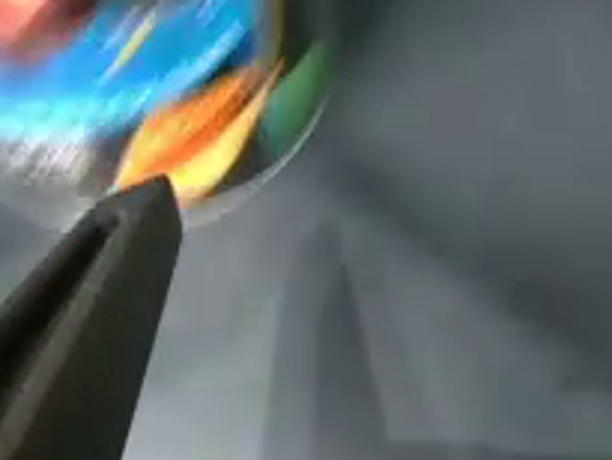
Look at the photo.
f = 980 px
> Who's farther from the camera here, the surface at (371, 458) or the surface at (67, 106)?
The surface at (371, 458)
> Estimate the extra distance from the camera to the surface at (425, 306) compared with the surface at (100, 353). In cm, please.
7.2 cm
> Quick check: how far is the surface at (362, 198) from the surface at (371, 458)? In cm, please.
4.7 cm
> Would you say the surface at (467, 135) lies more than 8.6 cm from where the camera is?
Yes
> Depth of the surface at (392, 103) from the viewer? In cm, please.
18.8 cm
